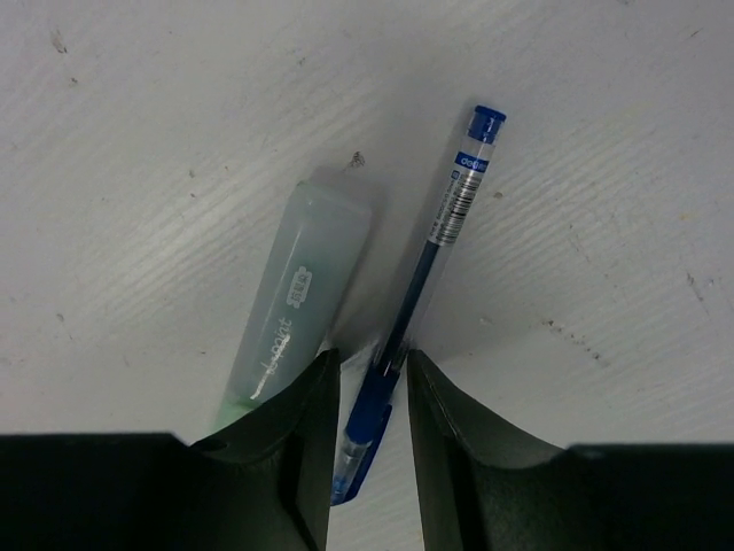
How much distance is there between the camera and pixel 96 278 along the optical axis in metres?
0.147

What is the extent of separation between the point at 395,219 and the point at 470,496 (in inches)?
3.35

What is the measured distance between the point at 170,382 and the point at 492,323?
0.380 feet

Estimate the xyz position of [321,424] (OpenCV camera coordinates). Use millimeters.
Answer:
(-13, 33, 107)

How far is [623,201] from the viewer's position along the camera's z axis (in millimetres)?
128

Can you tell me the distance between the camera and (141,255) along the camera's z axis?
143 millimetres

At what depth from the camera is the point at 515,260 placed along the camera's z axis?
0.449 feet

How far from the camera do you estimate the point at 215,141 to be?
0.127m

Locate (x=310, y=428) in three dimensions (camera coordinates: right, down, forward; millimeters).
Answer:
(-14, 30, 94)

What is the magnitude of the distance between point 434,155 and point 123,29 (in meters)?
0.089

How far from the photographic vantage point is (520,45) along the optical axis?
0.373 ft

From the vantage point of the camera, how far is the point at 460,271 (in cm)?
13.9

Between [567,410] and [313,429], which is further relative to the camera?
[567,410]

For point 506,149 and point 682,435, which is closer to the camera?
point 506,149

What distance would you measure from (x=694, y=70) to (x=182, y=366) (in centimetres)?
17.8

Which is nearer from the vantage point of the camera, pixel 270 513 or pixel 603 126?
pixel 270 513

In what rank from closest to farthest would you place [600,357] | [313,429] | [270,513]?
[270,513] < [313,429] < [600,357]

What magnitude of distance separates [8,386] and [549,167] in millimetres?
204

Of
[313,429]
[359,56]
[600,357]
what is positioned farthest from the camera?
[600,357]

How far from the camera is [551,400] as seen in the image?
0.156 meters

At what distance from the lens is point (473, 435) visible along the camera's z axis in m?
0.081

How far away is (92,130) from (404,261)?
0.098 m

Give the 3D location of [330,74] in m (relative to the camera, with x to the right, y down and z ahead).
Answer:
(-0.012, -0.055, 0.119)
